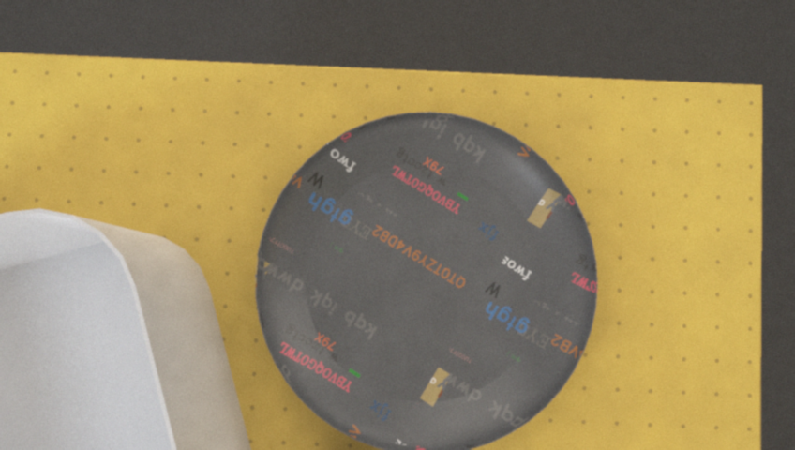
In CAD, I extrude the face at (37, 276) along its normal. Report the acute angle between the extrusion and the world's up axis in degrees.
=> 0
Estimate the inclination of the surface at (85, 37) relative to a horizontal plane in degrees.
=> 0
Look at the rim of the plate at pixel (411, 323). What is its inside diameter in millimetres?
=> 269
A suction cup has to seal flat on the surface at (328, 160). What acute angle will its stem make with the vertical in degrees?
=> 42
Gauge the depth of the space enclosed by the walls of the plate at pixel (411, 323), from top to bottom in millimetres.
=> 29
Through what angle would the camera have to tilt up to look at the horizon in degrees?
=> 85
